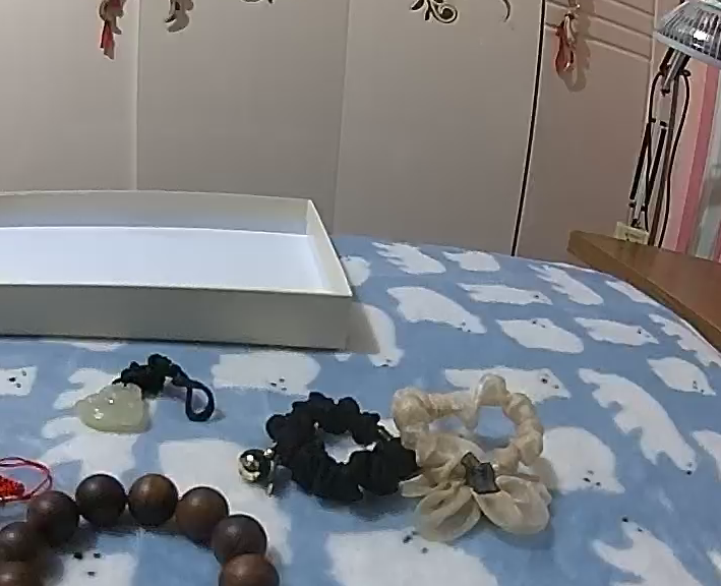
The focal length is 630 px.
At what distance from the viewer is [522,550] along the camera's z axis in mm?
225

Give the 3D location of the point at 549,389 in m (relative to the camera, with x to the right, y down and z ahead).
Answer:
(0.114, 0.053, 0.358)

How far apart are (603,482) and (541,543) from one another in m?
0.064

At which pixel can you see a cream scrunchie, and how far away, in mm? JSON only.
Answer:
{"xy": [476, 463], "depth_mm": 251}

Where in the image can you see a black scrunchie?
(329, 449)

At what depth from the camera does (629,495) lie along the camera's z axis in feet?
0.883

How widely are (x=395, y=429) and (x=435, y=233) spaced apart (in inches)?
42.69

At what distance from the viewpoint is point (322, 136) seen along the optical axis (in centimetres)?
124.9

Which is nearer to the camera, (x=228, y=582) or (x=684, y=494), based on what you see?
(x=228, y=582)

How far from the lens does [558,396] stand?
0.352 meters

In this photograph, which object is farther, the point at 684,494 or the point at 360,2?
the point at 360,2

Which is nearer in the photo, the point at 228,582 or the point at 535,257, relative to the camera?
the point at 228,582

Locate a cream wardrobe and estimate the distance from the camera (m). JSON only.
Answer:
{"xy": [263, 2], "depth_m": 1.131}

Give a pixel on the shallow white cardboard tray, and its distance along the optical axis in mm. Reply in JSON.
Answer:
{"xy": [96, 313], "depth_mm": 334}

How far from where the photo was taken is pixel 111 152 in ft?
3.821

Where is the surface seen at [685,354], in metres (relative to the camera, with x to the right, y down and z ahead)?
(0.264, 0.036, 0.455)

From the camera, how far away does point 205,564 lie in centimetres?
19.4

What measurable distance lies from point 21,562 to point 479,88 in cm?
126.8

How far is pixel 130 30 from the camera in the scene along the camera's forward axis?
1.088m

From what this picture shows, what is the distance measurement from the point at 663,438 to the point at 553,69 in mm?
1133

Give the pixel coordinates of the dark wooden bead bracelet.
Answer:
(135, 580)

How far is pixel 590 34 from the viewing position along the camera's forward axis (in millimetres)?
1261
